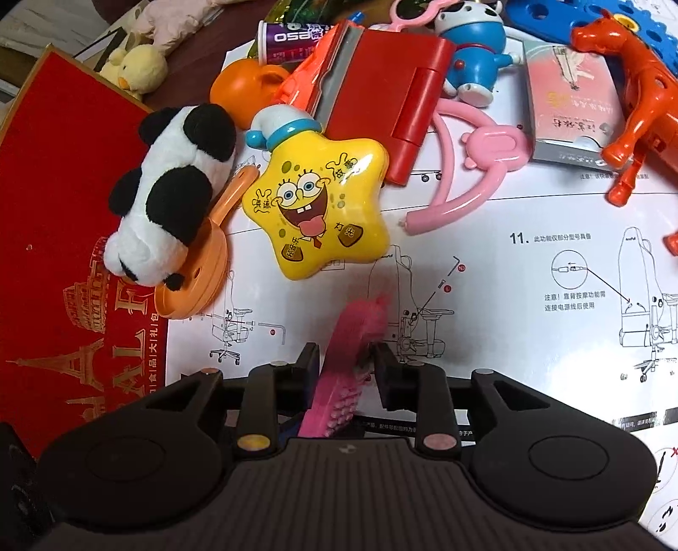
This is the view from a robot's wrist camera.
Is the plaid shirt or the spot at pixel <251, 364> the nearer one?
This image doesn't seem to have a plaid shirt in it.
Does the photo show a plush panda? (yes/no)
Yes.
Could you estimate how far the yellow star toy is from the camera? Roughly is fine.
The yellow star toy sits about 7 inches away.
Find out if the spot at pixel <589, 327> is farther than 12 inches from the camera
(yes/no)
No.
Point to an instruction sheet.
<509, 271>
